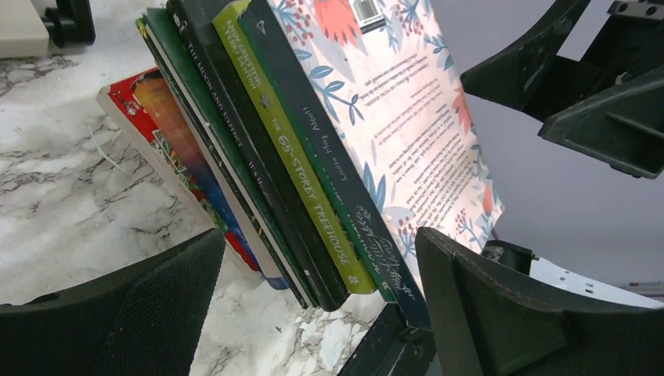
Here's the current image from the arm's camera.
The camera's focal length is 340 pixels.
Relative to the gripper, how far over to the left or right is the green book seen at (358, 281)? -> right by 1 in
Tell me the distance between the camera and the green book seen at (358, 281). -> around 9 in
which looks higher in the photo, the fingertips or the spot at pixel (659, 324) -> the fingertips
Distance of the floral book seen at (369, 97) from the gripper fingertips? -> around 3 in
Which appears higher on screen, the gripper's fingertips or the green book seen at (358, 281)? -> the gripper's fingertips
